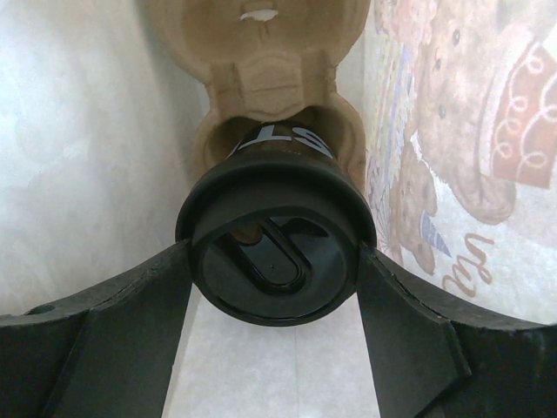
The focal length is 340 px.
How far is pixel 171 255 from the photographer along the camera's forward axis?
124 mm

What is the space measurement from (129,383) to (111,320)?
0.87 inches

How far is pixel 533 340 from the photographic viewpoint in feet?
0.144

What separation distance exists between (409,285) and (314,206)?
4.4 cm

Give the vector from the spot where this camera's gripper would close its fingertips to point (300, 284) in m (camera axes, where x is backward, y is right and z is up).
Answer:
(0.002, 0.012, -0.015)

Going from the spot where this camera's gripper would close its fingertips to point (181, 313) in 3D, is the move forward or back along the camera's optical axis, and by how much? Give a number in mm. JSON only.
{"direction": "back", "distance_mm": 19}

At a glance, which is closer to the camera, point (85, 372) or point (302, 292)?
point (85, 372)

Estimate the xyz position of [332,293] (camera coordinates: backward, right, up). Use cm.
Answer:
(-14.8, 2.1, -3.7)

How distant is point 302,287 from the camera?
147mm

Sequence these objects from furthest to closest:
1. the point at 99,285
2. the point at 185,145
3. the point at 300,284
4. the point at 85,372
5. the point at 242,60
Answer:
the point at 185,145 → the point at 242,60 → the point at 300,284 → the point at 99,285 → the point at 85,372

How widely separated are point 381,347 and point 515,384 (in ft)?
0.196

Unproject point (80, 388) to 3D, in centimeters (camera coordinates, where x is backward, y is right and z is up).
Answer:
(-6.9, -4.2, -3.7)

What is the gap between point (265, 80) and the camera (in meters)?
0.191

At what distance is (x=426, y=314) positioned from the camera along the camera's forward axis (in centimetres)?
7.3

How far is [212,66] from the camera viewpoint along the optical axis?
7.50 inches

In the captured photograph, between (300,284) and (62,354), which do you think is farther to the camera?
(300,284)

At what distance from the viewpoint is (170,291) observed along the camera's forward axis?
0.389 ft

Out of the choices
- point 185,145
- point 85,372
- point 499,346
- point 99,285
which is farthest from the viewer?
point 185,145

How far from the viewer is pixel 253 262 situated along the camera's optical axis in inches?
5.74

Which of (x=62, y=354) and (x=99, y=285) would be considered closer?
(x=62, y=354)

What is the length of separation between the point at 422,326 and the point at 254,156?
0.086 meters

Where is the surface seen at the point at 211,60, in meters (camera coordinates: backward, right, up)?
(-0.190, -0.041, 0.082)

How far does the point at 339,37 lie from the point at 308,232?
0.116 meters

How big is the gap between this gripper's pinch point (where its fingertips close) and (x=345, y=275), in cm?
3.3

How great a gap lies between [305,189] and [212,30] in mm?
118

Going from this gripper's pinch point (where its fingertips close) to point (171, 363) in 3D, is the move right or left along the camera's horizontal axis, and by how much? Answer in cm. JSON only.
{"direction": "left", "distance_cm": 3.5}

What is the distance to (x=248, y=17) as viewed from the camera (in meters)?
0.189
